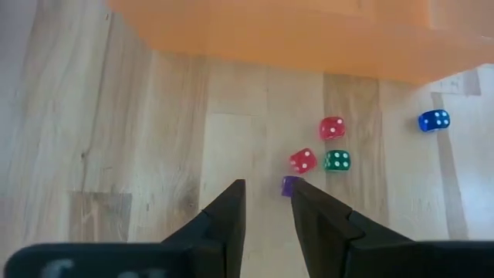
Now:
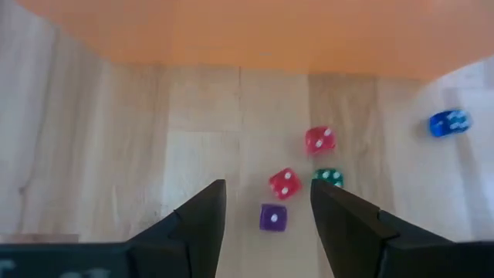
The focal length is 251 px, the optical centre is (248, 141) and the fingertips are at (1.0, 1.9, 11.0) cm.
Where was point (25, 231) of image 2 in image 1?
[87, 189]
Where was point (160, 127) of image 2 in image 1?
[200, 110]
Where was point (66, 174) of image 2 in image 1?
[120, 144]
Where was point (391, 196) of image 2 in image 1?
[385, 177]
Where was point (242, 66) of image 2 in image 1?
[270, 63]
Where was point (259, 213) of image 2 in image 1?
[281, 183]
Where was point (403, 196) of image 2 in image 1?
[394, 177]
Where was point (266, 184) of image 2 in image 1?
[288, 161]
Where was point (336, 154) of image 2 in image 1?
[344, 140]
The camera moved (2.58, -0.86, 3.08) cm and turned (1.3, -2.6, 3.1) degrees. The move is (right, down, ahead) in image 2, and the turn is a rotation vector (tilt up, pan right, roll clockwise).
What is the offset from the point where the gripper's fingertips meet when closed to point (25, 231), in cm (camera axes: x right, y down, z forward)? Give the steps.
Same point in image 1: (87, 189)
Lens distortion: small
Corrected for the turn = (87, 189) rotated by (-1.3, 2.6, -3.1) degrees = (105, 202)
Parallax in x = 105 − 25 = 80 px
Pixels from centre = 105 − 248 = -143 px
Depth = (focal length × move right − pixels from centre × move ahead) / parallax = (251 × 2.58 − (-143) × 3.08) / 80 = (647.58 − (-440.44)) / 80 = 1088.02 / 80 = 13.6 cm
Right of the camera = (x − centre x) × depth / focal length = (25 − 248) × 13.6 / 251 = -12.1 cm
Down from the camera = (y − centre y) × depth / focal length = (231 − 141) × 13.6 / 251 = 4.9 cm
From the fingertips = (right, down, depth) − fingertips = (-12.1, 4.9, 13.6) − (1.0, 1.9, 11.0) = (-13.1, 3.0, 2.6) cm
If I closed now, would that point be between the fingertips? no
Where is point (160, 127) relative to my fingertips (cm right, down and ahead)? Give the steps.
Same point in image 1: (200, 110)
Lens distortion: small
Corrected for the turn = (200, 110) rotated by (-1.3, 2.6, -3.1) degrees = (210, 118)
Parallax in x = 210 − 160 = 50 px
Pixels from centre = 210 − 248 = -38 px
Depth = (focal length × move right − pixels from centre × move ahead) / parallax = (251 × 2.58 − (-38) × 3.08) / 50 = (647.58 − (-117.04)) / 50 = 764.62 / 50 = 15.3 cm
Right of the camera = (x − centre x) × depth / focal length = (160 − 248) × 15.3 / 251 = -5.4 cm
Down from the camera = (y − centre y) × depth / focal length = (127 − 141) × 15.3 / 251 = -0.9 cm
From the fingertips = (right, down, depth) − fingertips = (-5.4, -0.9, 15.3) − (1.0, 1.9, 11.0) = (-6.4, -2.8, 4.3) cm
If I closed now, would that point be between the fingertips? no
